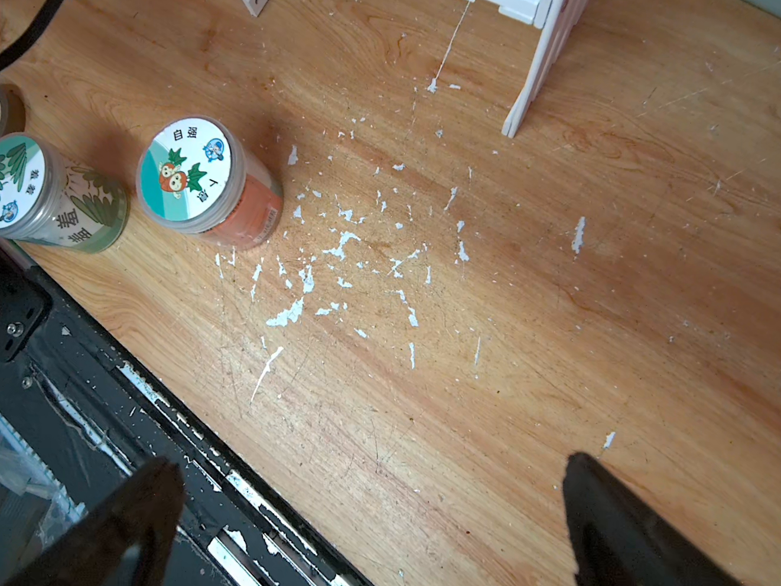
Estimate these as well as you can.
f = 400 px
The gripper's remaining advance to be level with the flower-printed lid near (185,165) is 9 inches.
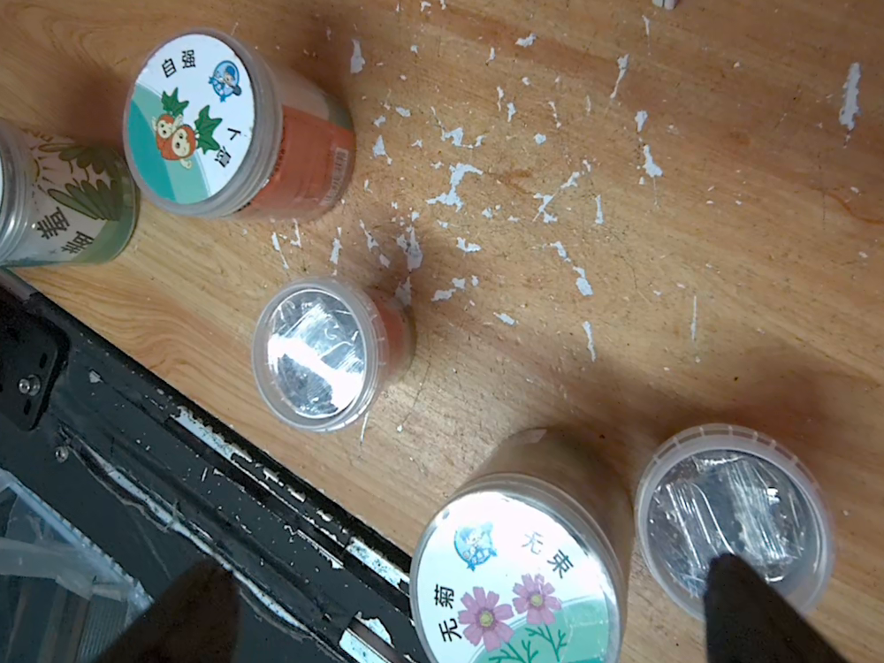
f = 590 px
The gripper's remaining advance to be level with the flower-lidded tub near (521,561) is 4 inches.
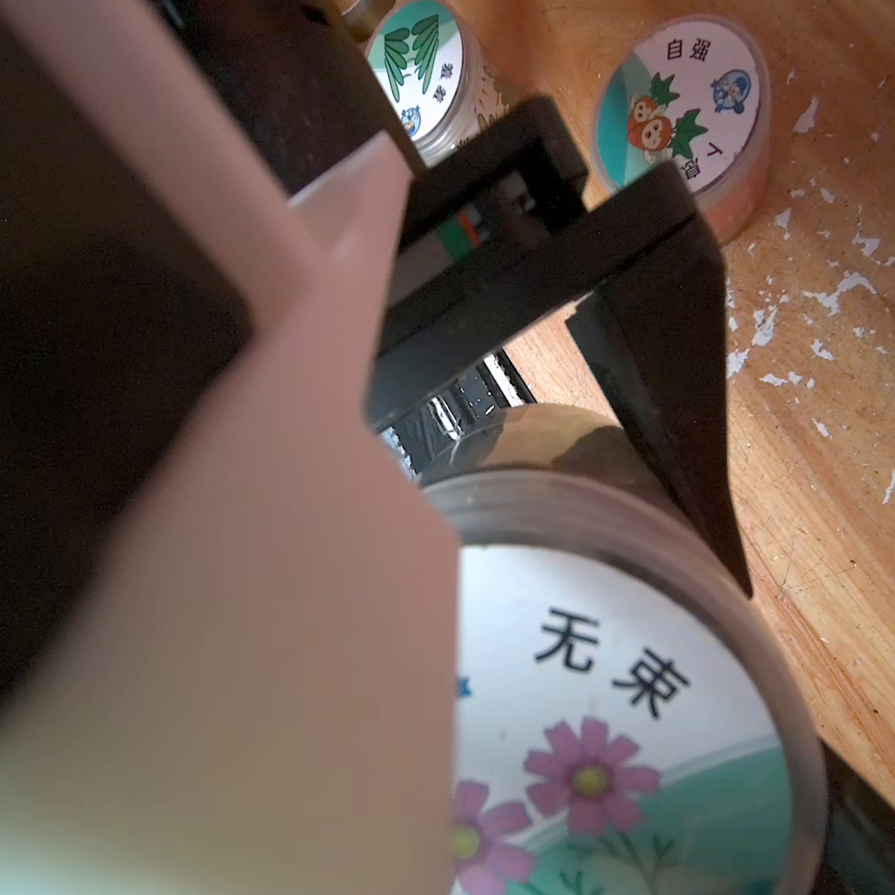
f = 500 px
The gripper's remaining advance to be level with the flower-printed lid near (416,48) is 12 inches.
